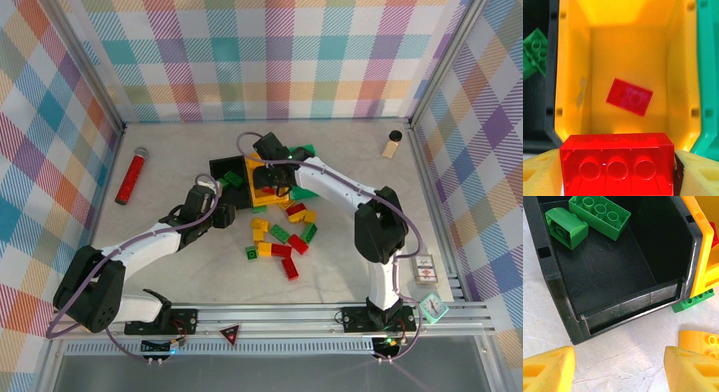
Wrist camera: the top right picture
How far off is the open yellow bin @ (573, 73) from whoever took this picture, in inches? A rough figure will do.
6 in
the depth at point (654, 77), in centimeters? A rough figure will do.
21 cm
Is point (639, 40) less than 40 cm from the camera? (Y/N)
Y
